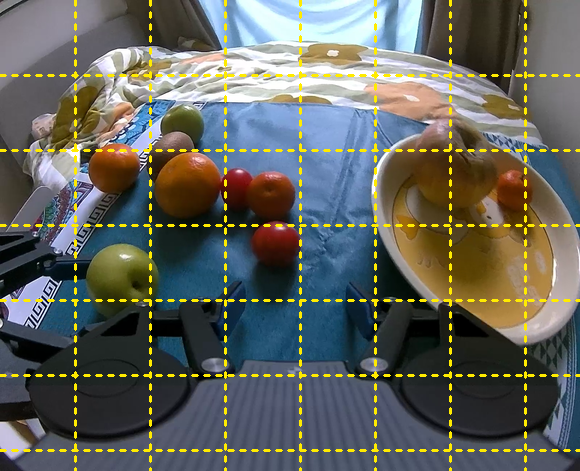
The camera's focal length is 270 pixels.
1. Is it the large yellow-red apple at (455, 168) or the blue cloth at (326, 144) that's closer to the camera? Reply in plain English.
Out of the large yellow-red apple at (455, 168) and the blue cloth at (326, 144), closest to the camera is the large yellow-red apple.
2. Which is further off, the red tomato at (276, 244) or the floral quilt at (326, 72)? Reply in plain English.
Of the two, the red tomato at (276, 244) and the floral quilt at (326, 72), the farther is the floral quilt.
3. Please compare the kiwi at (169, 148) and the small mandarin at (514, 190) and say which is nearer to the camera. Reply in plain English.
Looking at the kiwi at (169, 148) and the small mandarin at (514, 190), the camera sits closer to the small mandarin.
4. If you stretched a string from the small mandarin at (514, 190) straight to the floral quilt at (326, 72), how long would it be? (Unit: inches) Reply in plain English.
The 3D distance between the small mandarin at (514, 190) and the floral quilt at (326, 72) comes to 33.3 inches.
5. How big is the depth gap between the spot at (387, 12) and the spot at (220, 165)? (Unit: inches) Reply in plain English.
The extra depth of the spot at (387, 12) over the spot at (220, 165) is 31.3 inches.
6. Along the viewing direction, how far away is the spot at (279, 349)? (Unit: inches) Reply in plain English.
The scene depth at the spot at (279, 349) is 6.0 inches.
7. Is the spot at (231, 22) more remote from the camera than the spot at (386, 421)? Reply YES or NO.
YES
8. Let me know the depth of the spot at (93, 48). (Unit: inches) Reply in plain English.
Looking through the camera, the spot at (93, 48) is about 36.0 inches away.
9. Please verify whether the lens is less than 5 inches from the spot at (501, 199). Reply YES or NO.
NO
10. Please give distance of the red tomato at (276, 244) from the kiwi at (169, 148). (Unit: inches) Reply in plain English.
The red tomato at (276, 244) and the kiwi at (169, 148) sit about 5.9 inches from each other.
